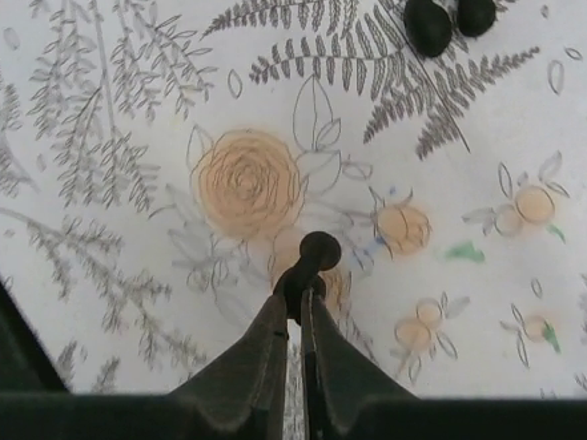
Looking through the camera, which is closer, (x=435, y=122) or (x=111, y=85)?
(x=435, y=122)

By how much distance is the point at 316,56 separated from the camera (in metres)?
0.179

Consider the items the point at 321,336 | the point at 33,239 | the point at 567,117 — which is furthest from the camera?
the point at 33,239

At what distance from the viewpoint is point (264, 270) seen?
19.4cm

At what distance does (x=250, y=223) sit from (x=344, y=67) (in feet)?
0.210

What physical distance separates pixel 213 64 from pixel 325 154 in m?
0.051

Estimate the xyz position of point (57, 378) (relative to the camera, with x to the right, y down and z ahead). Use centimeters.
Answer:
(-10.1, 6.8, 22.2)

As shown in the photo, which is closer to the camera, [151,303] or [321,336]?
[321,336]

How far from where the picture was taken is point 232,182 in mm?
192

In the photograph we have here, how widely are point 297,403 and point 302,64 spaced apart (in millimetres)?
126

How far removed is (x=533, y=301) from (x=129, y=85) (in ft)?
0.533

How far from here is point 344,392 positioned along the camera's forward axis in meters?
0.078

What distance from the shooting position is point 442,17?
0.520 ft

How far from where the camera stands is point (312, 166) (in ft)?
0.607

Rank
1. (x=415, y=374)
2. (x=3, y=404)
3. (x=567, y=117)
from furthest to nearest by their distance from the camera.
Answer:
(x=415, y=374)
(x=567, y=117)
(x=3, y=404)

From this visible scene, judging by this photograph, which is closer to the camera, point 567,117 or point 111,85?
point 567,117

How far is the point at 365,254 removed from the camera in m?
0.186

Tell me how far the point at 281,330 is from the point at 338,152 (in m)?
0.086

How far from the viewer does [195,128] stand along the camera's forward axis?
19.1cm

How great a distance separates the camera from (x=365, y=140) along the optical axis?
0.590 feet

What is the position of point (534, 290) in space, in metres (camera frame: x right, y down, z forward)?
(0.082, 0.024, 0.176)

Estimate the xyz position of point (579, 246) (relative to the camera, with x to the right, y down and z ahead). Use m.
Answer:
(0.095, 0.009, 0.171)

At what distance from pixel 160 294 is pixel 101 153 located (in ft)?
0.192
